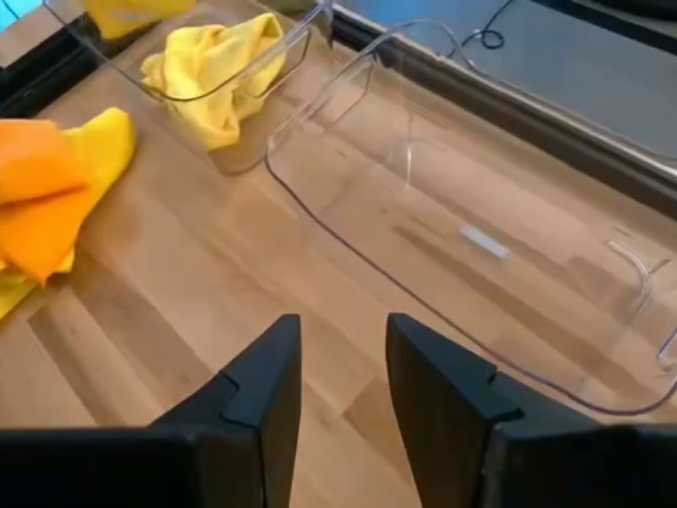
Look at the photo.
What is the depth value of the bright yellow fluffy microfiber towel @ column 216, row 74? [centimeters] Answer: Roughly 42.9 cm
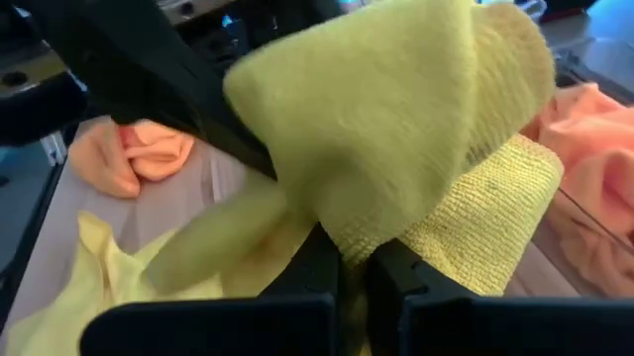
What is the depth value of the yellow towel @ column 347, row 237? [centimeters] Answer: Roughly 8.9 cm
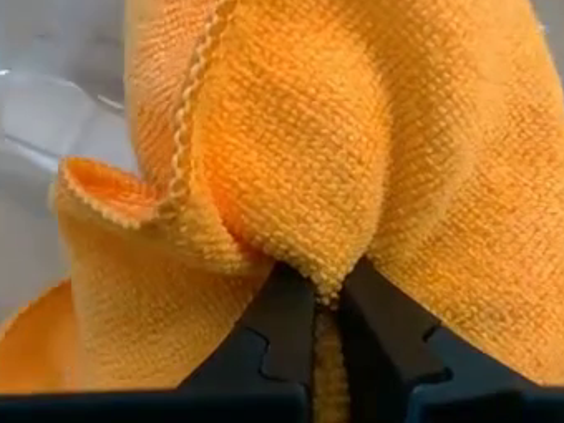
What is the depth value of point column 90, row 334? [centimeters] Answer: Roughly 11.3 cm
